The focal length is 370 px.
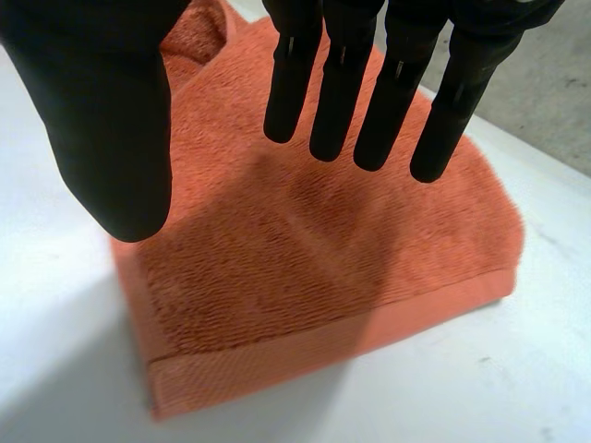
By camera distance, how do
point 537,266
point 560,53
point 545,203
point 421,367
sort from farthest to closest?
point 560,53
point 545,203
point 537,266
point 421,367

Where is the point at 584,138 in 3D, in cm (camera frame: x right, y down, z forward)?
(47.2, -12.9, 58.1)

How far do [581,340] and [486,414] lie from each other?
11.3 cm

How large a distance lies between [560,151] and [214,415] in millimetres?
702

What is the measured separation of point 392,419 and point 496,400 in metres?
0.057

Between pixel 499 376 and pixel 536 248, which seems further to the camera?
pixel 536 248

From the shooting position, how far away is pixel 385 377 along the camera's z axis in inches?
5.67

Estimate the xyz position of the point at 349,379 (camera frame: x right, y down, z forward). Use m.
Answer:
(0.022, 0.061, 0.138)

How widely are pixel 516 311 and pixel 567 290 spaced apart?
7.5cm

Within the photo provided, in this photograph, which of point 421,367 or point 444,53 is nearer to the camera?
point 421,367

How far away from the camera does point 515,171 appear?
0.438 m

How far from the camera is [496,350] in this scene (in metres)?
0.180

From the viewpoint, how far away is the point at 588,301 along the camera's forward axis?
25.3 centimetres

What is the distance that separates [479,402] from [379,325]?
0.168 ft

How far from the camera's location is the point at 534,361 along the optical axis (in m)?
0.184

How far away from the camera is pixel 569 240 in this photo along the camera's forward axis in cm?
32.5

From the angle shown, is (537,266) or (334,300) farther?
(537,266)

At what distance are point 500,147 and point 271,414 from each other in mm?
522

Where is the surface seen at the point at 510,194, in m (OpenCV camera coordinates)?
(0.216, -0.024, 0.359)

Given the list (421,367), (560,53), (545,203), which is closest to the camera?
(421,367)

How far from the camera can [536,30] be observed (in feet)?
1.819

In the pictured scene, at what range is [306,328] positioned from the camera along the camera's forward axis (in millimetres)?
147

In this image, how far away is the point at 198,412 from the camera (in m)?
0.115
